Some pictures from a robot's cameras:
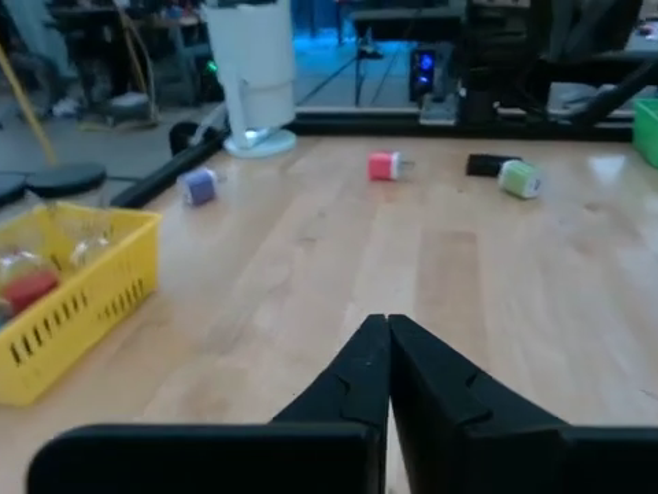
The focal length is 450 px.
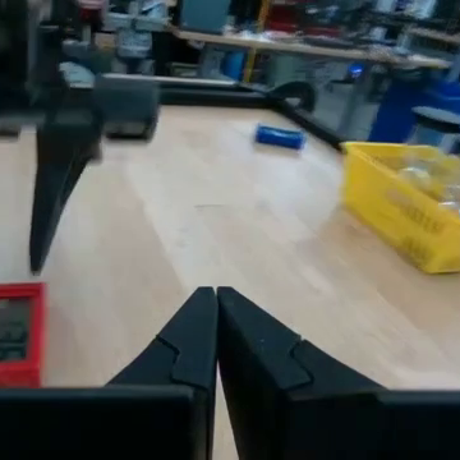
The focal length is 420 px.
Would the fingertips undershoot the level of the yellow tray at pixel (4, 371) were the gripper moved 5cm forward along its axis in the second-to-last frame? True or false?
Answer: true
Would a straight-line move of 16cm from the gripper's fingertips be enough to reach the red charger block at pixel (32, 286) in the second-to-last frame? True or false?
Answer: false
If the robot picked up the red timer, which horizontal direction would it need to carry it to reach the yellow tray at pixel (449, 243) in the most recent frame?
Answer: right
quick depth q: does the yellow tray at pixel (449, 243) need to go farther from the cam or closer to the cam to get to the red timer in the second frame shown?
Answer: closer
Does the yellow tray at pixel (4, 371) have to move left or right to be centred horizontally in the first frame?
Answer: right
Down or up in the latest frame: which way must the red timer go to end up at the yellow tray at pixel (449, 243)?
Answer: up
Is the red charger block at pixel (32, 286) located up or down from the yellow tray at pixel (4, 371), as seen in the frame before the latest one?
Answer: up
